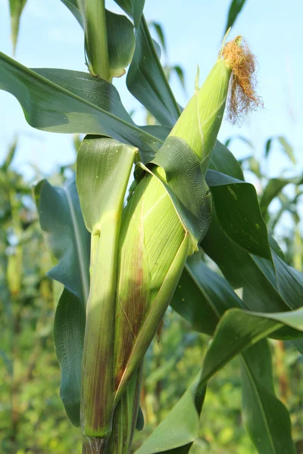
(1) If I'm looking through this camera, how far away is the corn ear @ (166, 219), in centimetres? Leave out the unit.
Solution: 48.2
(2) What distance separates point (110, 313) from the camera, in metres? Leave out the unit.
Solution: 0.470
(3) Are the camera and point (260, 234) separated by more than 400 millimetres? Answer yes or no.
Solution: yes
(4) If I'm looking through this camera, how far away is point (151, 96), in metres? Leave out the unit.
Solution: 0.648
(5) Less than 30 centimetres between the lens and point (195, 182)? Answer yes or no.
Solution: no
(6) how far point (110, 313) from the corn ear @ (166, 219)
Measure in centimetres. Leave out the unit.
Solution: 8.0
